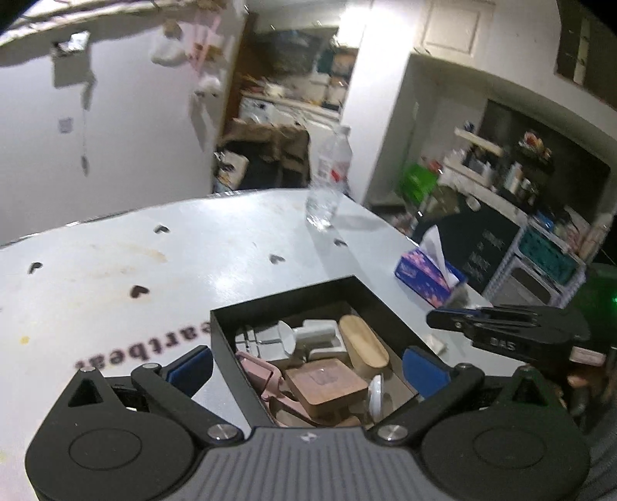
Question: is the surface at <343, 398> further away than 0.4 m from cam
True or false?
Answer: false

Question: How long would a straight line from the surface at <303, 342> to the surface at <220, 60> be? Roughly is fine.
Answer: 1.16 m

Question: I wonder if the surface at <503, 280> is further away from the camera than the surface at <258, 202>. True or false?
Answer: true

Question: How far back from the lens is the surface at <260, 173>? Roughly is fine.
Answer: 1.23 m

